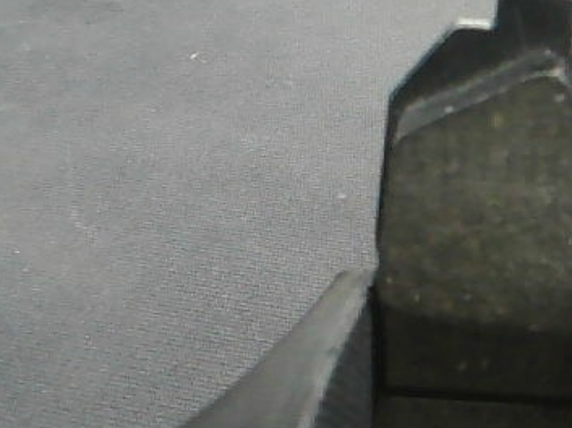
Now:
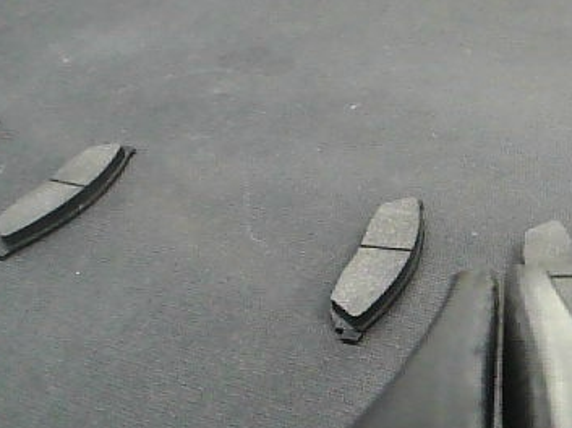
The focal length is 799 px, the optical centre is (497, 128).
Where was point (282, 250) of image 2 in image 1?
[116, 236]
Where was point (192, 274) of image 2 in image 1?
[7, 277]
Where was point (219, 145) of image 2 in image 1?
[33, 114]
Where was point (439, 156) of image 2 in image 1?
[297, 107]
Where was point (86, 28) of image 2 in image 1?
out of view
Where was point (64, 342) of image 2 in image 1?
out of view
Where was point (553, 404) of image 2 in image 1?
on the gripper
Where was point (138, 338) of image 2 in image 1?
out of view
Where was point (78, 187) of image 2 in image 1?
out of view
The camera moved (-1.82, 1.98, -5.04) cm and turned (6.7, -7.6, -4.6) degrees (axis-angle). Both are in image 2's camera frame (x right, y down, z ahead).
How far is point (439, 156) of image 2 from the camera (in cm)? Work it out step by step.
Same point in image 1: (297, 107)
Lens distortion: small
Without the rotation = (297, 107) rotated by (-6.7, 7.6, 4.6) degrees = (405, 189)
Disparity in x = 405 - 439 = -34 px
Pixels from centre = 405 - 497 = -92 px
Depth = (focal length * move right - pixels from centre * move ahead) / disparity = (799 * (-1.82) - (-92) * (-5.04)) / (-34) = (-1454.18 - 463.68) / (-34) = -1917.86 / (-34) = 56.4 cm
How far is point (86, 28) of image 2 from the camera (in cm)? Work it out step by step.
Same point in image 1: out of view, so can't triangulate
Estimated depth ≈ 75.6 cm
